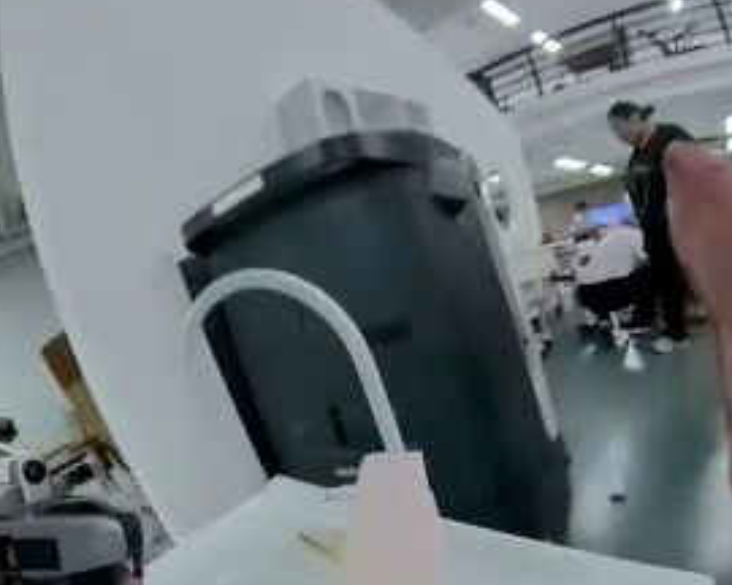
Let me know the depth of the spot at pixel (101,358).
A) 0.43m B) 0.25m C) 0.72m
C
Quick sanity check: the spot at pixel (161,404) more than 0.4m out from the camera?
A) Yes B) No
A
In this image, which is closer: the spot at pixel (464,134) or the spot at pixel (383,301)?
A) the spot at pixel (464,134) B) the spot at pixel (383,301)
B
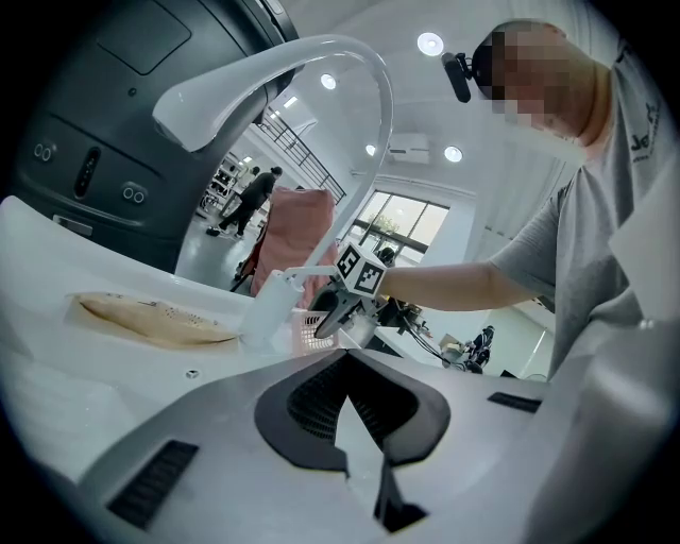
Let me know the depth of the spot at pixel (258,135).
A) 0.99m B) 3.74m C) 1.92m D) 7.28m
B
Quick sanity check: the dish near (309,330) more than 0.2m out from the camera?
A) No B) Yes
B
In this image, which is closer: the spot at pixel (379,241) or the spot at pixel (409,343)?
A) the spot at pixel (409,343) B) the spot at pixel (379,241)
A
